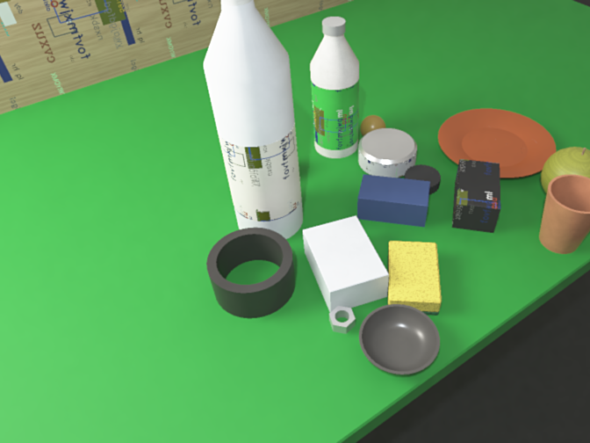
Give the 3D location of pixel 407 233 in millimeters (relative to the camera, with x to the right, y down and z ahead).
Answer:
(147, 16, 663)

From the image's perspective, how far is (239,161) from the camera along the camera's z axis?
1.903 feet

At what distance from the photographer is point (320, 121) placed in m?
0.747

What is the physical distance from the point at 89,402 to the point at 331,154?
1.501ft

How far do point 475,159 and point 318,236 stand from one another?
0.983 feet

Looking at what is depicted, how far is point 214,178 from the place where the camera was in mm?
769

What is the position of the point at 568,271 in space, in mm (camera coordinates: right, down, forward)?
(330, 60, 600)

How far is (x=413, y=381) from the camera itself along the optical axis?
52.0 centimetres

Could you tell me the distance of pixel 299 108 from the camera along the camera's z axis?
0.886 metres

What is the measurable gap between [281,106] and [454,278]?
0.938 feet

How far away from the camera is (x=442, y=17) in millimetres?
1101

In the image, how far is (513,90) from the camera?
0.883m

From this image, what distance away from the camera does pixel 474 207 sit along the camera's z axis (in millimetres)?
630

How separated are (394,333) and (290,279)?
0.429ft

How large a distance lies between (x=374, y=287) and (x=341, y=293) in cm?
4.1

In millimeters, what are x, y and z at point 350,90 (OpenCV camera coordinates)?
(77, -181, 707)

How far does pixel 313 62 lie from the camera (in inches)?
27.55
